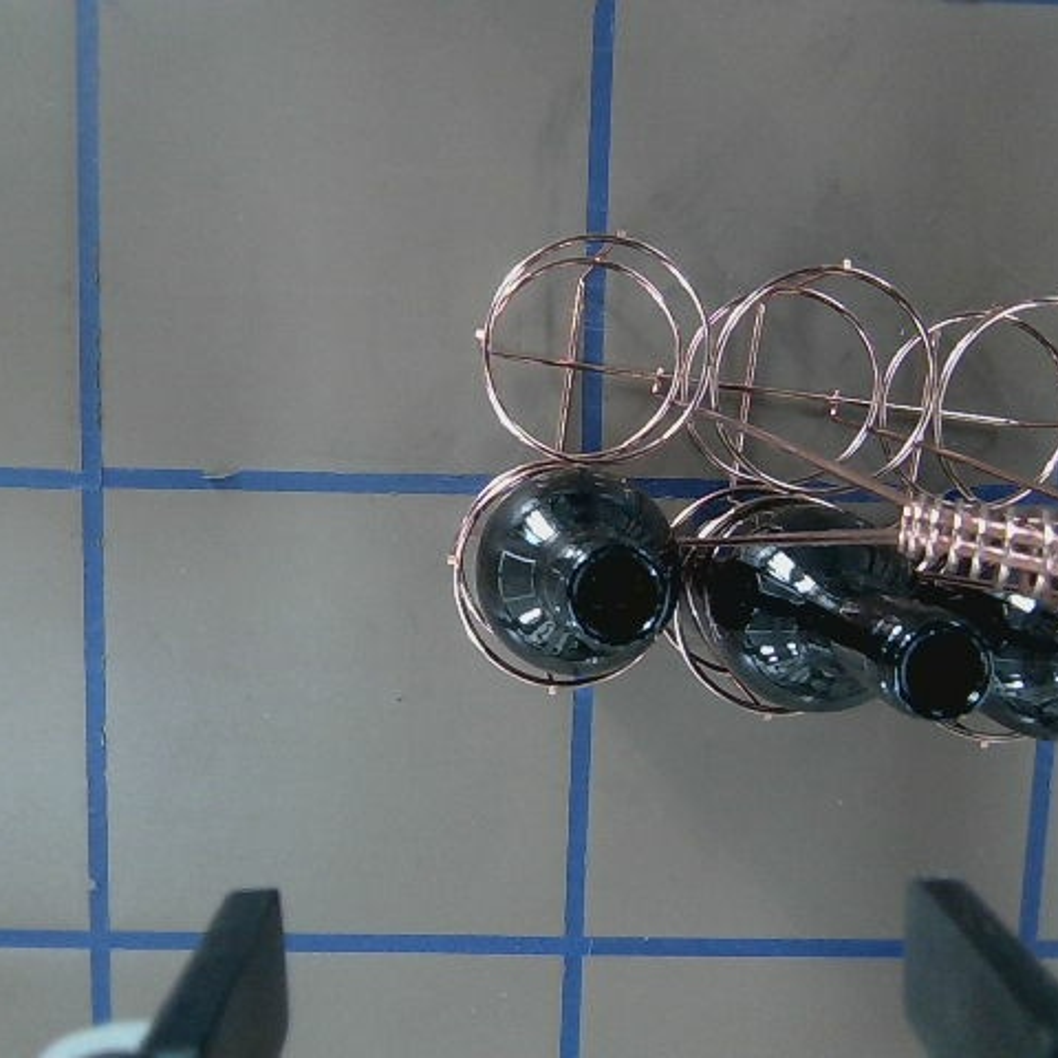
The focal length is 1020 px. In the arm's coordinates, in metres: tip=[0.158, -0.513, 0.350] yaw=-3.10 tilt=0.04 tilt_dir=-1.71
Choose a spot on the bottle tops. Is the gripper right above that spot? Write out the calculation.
Bottle tops: pixel (571, 583)
Spot straight below the gripper: (545, 672)
Gap right in the picture ~ 0.004 m
Gap up in the picture ~ 0.041 m
Picture right, in the arm's axes = (cos(yaw), sin(yaw)) = (cos(-3.10), sin(-3.10)) = (-0.999, -0.042)
Picture up, in the arm's axes = (-sin(yaw), cos(yaw)) = (0.042, -0.999)
Move = gap right * picture right + gap up * picture up = 0.004 * (-0.999, -0.042) + 0.041 * (0.042, -0.999) = (-0.002, -0.041) m
Target = tip + move = (0.158, -0.513) + (-0.002, -0.041) = (0.156, -0.554) m
Distance to move = sqrt((-0.002)**2 + (-0.041)**2) = 0.041 m
Lined up (within 0.02 m)? 0.041 >= 0.02, so no
